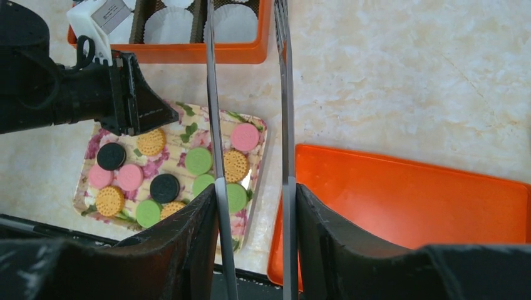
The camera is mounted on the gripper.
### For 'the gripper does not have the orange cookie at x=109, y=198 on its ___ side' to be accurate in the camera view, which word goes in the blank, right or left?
Right.

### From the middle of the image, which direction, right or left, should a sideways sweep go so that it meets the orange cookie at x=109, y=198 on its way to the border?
Left.

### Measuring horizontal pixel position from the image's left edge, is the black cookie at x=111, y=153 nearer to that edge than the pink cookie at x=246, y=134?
Yes.

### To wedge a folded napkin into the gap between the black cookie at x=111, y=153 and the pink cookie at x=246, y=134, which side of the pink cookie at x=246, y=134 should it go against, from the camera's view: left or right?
Left.

